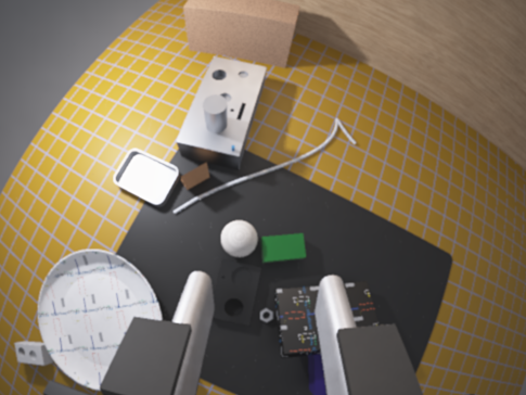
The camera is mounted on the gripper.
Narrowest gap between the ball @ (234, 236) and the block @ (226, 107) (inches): 3.9in
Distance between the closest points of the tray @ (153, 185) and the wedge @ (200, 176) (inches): 0.3in
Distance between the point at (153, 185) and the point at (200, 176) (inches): 3.5in
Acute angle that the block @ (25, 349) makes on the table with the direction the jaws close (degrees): 12°
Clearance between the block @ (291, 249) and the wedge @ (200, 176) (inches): 5.6in
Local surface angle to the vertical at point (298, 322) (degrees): 65°
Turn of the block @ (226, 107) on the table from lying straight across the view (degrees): 77°
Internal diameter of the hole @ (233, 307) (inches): 1.2in
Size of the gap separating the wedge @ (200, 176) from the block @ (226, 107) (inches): 0.5in
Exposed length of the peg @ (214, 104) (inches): 2.3in
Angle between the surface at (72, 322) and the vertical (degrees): 90°
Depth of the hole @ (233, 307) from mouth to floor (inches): 0.6in
